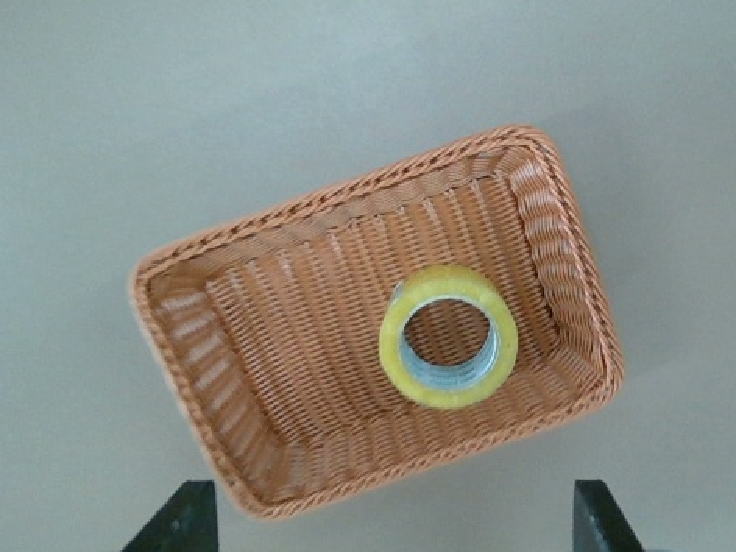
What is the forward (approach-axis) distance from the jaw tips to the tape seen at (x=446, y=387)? 313 mm
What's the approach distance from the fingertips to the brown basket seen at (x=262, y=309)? 353 mm
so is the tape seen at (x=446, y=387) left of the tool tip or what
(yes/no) no
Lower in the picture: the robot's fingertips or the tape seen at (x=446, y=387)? the robot's fingertips
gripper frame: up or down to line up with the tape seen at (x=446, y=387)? down
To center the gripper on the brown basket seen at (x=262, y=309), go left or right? left
